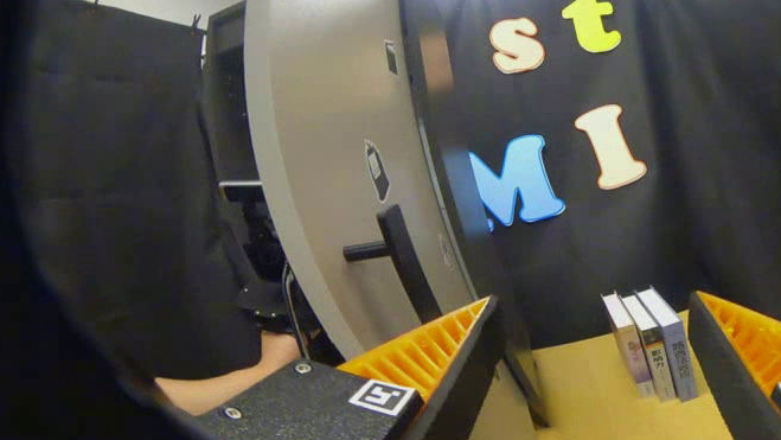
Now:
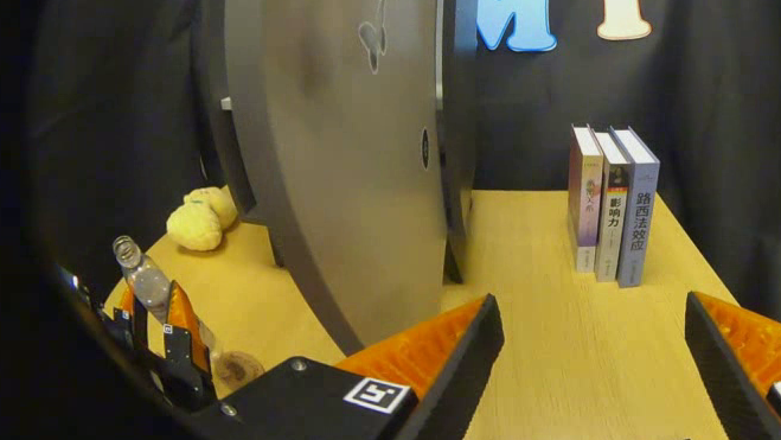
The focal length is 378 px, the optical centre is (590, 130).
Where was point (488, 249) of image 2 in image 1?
[562, 397]
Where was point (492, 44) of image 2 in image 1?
[506, 221]
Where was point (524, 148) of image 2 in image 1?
[565, 300]
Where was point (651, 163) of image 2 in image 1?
[676, 322]
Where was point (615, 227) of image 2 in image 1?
[662, 367]
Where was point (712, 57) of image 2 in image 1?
[710, 172]
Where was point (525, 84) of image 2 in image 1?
[548, 249]
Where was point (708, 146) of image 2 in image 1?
[732, 253]
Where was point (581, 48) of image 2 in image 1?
[588, 203]
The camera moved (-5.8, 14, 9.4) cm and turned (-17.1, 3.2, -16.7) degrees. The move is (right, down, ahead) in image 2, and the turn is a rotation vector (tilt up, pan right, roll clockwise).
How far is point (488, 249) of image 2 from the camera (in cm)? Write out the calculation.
Match in image 1: (562, 397)
Lens distortion: too large to triangulate
Estimated depth: about 62.9 cm
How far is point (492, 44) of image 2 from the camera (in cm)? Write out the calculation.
Match in image 1: (506, 221)
Lens distortion: too large to triangulate
Estimated depth: about 95.1 cm
